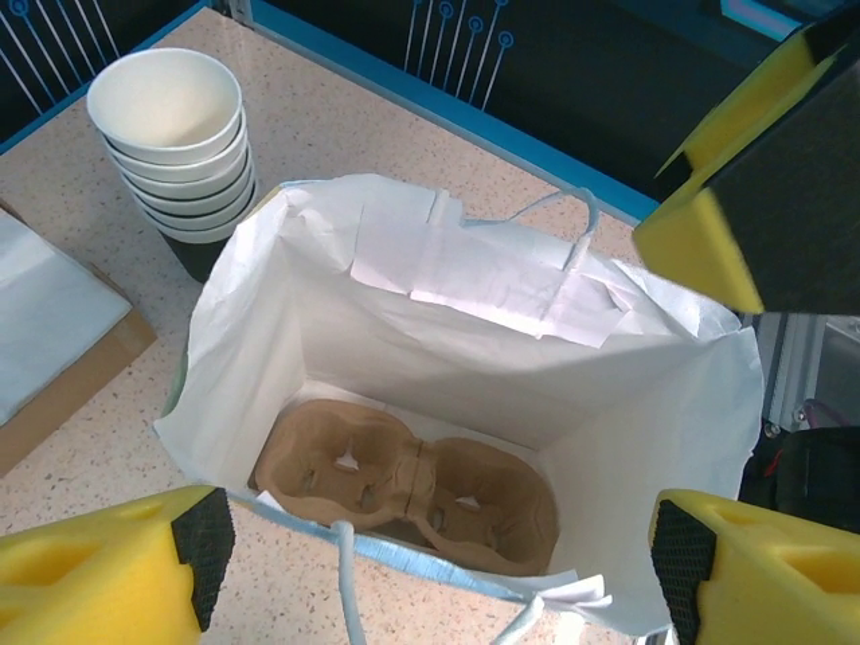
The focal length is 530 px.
Query: Tell me the sideways distance I'd have to cover to line up with the brown cup carrier at (405,477). Report lengths in inches. Positive means left.
Result: 0.9
Query: Tell me how much farther the gripper must advance to line up with the brown cup carrier at (405,477). Report lengths in inches.
Result: 8.7
